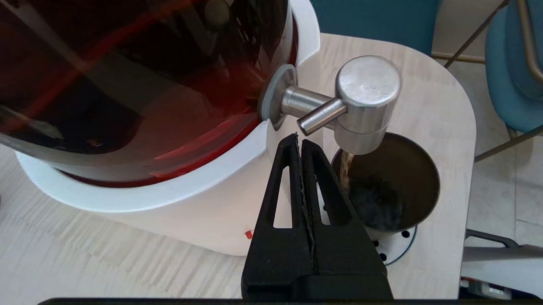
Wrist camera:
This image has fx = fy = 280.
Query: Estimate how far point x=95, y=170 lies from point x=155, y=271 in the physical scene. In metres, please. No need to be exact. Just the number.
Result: 0.29
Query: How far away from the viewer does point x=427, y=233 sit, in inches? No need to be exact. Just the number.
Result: 13
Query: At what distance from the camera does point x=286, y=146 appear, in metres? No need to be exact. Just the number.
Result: 0.13
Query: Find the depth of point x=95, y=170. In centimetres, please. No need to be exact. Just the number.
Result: 14
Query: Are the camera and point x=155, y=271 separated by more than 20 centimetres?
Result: Yes
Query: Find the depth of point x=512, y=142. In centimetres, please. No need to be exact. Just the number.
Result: 81
